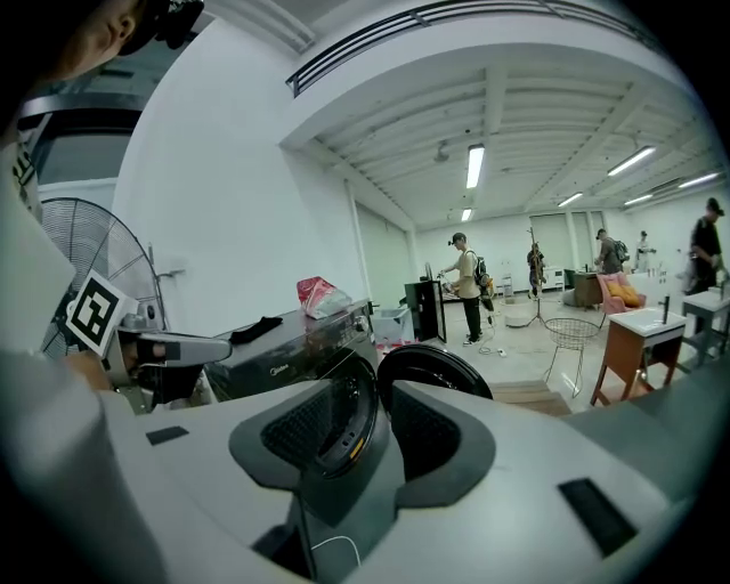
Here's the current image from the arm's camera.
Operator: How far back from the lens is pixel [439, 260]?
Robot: Around 4631 mm.
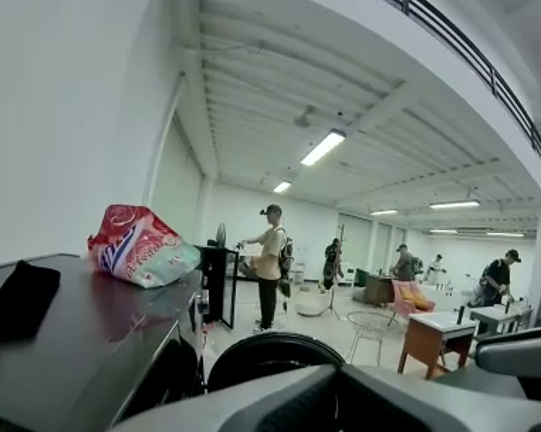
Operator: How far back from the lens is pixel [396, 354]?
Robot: Around 2006 mm.
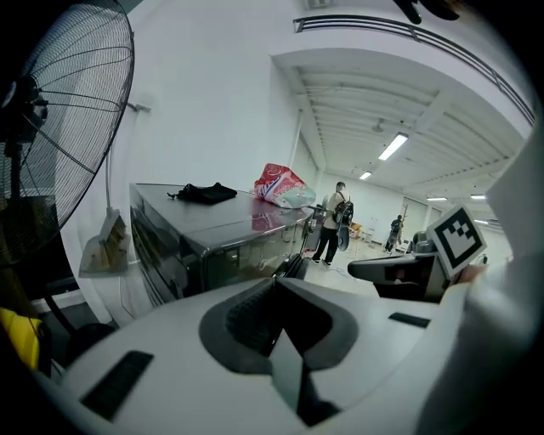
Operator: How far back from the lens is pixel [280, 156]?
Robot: Around 1741 mm.
